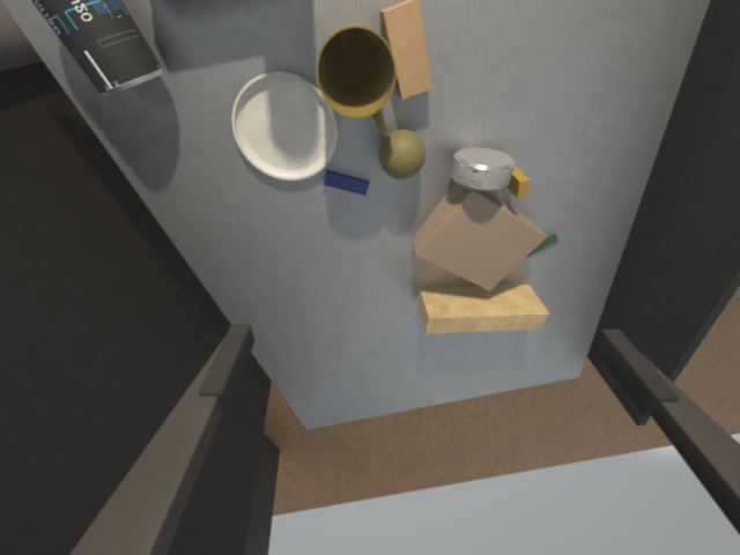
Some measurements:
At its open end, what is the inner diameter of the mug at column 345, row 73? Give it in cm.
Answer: 8
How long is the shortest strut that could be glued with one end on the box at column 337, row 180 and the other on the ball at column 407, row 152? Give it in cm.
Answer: 4
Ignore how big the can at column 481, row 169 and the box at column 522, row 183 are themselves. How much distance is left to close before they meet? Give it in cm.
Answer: 1
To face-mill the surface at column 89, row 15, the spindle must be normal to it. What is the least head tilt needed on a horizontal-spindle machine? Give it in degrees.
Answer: 61
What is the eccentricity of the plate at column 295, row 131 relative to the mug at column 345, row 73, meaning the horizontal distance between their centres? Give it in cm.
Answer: 12
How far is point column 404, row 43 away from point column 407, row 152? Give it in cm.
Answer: 12
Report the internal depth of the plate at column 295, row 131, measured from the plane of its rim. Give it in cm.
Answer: 1
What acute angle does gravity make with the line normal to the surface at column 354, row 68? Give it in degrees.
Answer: 0
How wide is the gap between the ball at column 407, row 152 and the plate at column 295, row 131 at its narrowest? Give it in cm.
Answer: 6
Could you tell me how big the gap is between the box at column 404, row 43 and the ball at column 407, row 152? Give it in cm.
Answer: 4
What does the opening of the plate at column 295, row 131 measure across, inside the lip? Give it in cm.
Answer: 13
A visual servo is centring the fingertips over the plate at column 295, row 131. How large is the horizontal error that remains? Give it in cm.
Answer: 11
